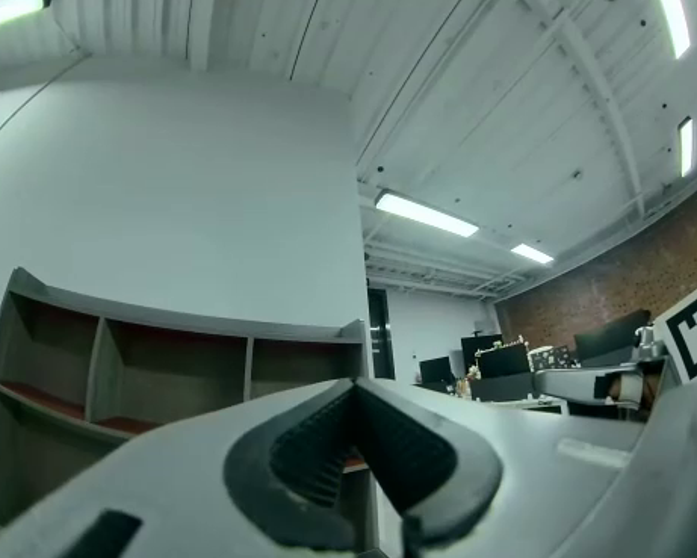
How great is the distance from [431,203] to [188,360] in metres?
2.530

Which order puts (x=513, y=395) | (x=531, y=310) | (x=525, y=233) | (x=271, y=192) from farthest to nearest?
(x=531, y=310), (x=525, y=233), (x=513, y=395), (x=271, y=192)

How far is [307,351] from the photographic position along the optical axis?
564mm

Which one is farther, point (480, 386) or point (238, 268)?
point (480, 386)

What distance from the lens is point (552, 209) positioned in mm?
2427

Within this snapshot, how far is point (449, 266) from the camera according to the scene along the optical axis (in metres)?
3.479

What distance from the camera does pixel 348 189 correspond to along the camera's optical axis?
3.002 feet

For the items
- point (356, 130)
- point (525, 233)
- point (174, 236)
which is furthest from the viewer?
point (525, 233)

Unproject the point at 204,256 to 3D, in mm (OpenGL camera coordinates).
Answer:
(-393, 61, -560)

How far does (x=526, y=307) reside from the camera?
417.9 centimetres

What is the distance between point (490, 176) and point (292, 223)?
224.6 cm

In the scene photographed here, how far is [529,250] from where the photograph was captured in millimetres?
2656

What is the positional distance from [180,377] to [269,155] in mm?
819

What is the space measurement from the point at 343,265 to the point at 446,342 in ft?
13.031

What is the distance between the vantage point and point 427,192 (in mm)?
2221

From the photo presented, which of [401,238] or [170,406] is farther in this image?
[401,238]

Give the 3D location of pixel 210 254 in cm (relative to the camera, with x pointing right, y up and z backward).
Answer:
(-37.9, 6.6, -56.9)

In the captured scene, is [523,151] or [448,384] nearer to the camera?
[523,151]

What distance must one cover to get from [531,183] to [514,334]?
140.56 inches

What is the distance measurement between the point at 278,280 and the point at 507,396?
93.12 inches

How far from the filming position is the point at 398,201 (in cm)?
172.2

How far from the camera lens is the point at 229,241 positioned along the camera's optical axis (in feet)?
1.994

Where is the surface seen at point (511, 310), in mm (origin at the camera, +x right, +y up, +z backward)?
(3639, -724, -4477)
